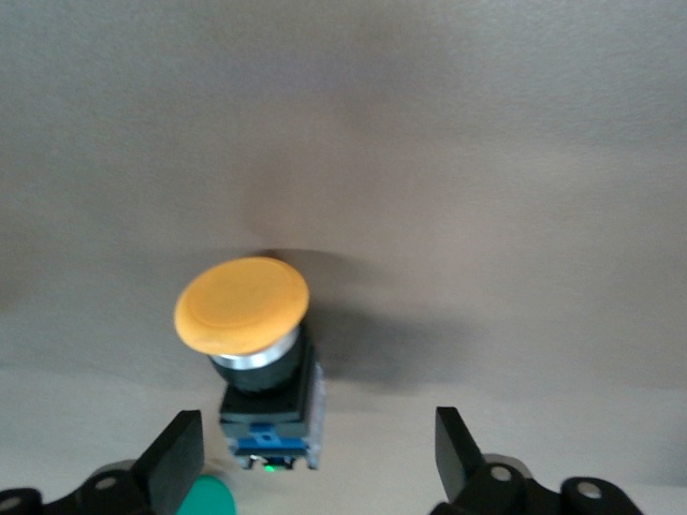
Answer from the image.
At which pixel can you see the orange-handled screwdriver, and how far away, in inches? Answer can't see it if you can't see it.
can't see it

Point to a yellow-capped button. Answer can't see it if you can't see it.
(242, 303)

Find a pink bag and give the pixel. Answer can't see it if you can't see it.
can't see it

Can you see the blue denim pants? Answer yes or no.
No.

